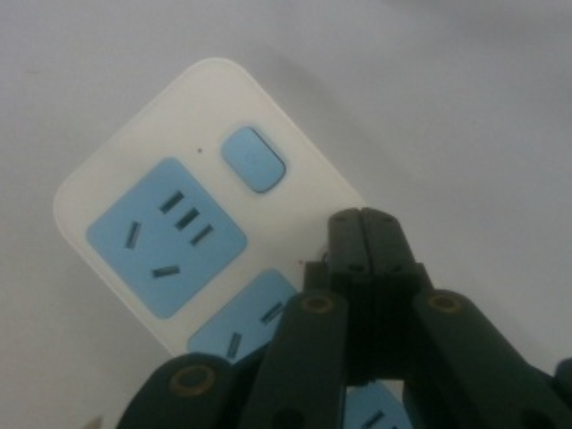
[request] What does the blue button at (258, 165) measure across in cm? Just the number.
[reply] 1.1
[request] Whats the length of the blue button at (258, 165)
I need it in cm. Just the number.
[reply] 1.8
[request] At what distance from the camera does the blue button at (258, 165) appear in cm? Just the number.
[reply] 10.8
